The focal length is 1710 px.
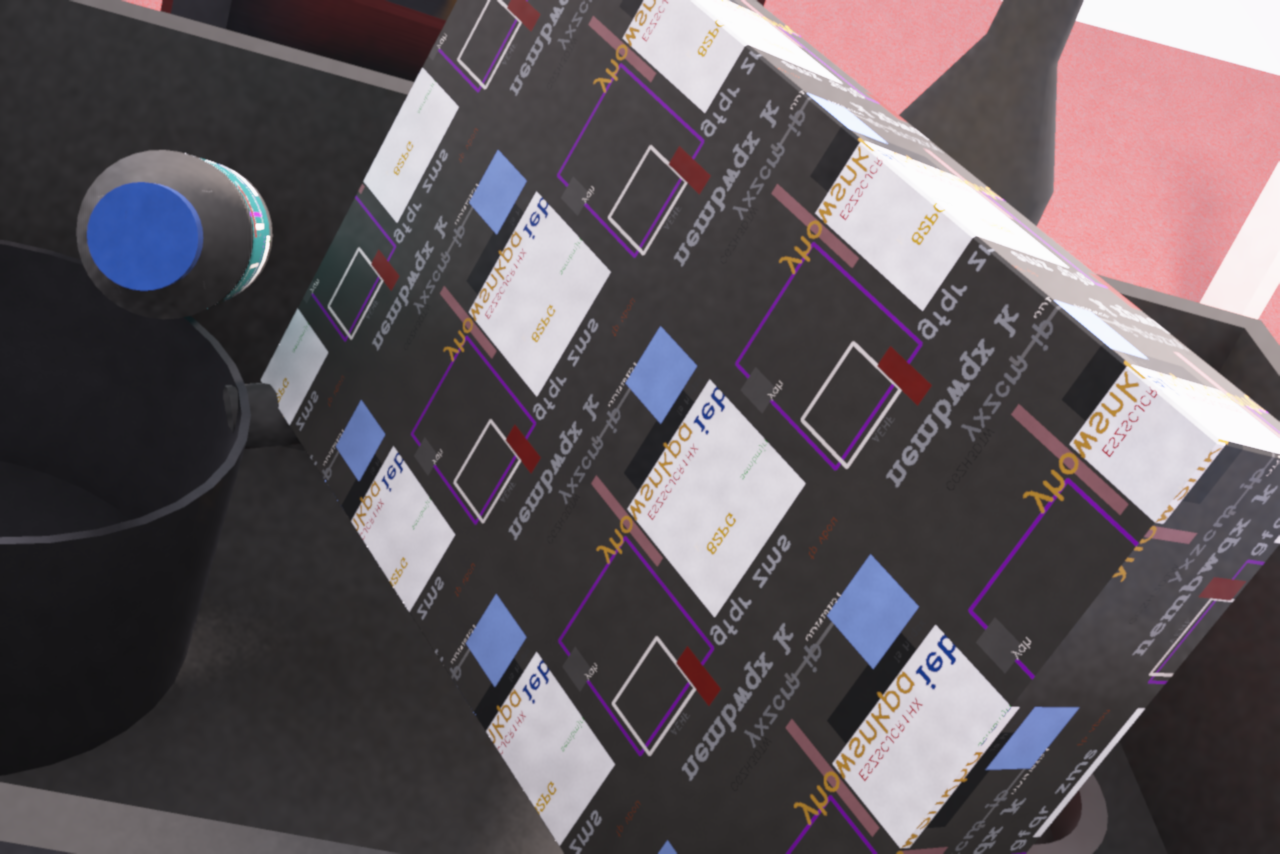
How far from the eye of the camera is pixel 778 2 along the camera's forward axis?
15.661 feet

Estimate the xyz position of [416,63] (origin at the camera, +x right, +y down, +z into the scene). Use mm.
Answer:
(-248, -403, 1896)

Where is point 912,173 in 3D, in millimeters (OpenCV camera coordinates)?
(65, -60, 407)

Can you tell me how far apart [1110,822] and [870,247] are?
373 mm

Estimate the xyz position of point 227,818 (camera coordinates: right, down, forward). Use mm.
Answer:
(-131, 124, 543)

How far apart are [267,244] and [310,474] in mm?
137

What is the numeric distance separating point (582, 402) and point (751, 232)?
0.233ft

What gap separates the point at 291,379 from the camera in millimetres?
570

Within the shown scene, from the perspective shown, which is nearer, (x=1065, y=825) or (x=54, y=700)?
(x=54, y=700)

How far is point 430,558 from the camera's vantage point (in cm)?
50.6

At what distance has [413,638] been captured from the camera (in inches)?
25.34

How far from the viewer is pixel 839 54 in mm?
4550

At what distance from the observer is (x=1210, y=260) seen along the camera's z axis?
412.3cm

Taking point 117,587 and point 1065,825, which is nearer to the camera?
point 117,587

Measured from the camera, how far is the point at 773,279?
0.423 meters

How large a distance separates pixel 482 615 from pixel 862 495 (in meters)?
0.137

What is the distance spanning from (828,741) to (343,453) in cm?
21.3

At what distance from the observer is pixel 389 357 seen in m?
0.532

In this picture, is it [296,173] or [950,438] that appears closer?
[950,438]

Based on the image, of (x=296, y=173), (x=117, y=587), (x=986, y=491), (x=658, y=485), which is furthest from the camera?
(x=296, y=173)

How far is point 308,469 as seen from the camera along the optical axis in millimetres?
711

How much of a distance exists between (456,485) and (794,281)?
13.4 centimetres

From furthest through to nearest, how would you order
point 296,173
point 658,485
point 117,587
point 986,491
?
point 296,173, point 117,587, point 658,485, point 986,491
